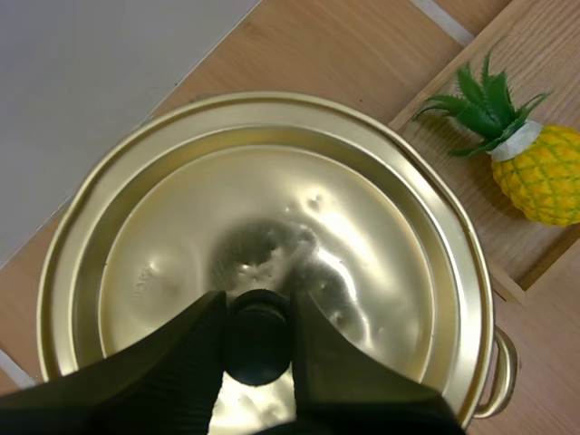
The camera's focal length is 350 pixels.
which one is more distant the surface at (123, 280) or the surface at (198, 42)
Options: the surface at (198, 42) | the surface at (123, 280)
the surface at (198, 42)
What distance is there between the surface at (123, 280) and the surface at (348, 354)?
Options: 0.76 metres | 0.20 metres | 0.39 metres | 0.11 metres
0.11 metres
Would you say the surface at (531, 401) lies more than 0.2 metres from where the camera is?
Options: No | Yes
Yes
For this photo, is the surface at (236, 146) or the surface at (159, 381) closer to the camera?
Options: the surface at (159, 381) | the surface at (236, 146)
the surface at (159, 381)
What is the distance between the camera and the surface at (103, 51)?
Options: 0.29 metres | 0.16 metres
0.29 metres
